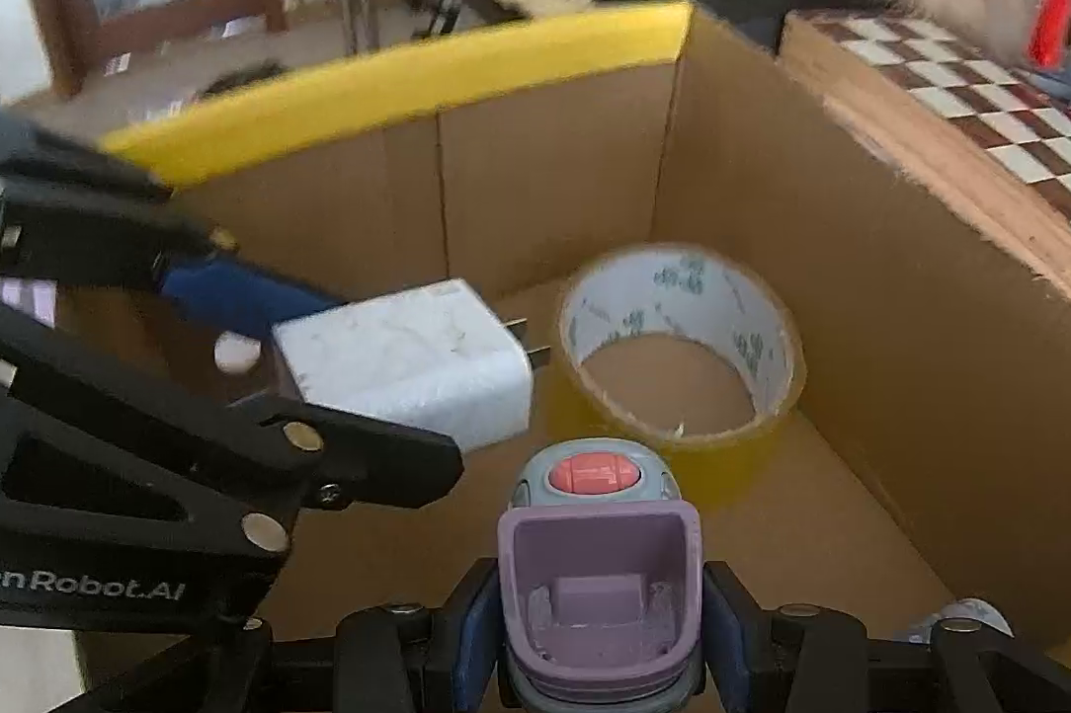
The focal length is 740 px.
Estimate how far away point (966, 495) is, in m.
0.202
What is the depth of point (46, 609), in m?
0.061
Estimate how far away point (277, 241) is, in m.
0.218
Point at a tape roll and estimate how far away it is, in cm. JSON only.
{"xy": [682, 290], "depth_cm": 26.9}
